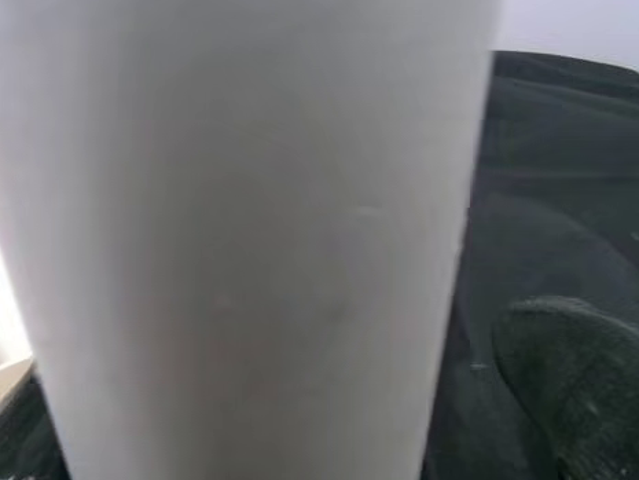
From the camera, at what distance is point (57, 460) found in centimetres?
5.9

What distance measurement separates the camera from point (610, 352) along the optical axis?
0.072 metres

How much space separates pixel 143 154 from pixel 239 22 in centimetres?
1.4

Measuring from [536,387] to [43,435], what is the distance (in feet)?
0.218

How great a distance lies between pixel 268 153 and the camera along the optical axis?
1.95 inches

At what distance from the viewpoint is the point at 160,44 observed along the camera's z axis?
45mm

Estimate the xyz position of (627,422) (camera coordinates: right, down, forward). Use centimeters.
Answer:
(3.7, 2.2, 6.6)

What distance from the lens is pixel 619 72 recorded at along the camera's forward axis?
0.480m

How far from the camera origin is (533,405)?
0.266ft

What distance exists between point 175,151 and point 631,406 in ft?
0.197

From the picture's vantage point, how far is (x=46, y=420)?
0.062 meters

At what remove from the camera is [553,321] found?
0.081 m

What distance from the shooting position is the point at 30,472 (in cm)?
5.7

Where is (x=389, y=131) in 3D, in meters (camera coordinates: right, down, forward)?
(0.006, -0.010, 0.052)

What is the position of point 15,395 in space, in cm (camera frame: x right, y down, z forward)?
(-3.8, 1.9, 6.6)
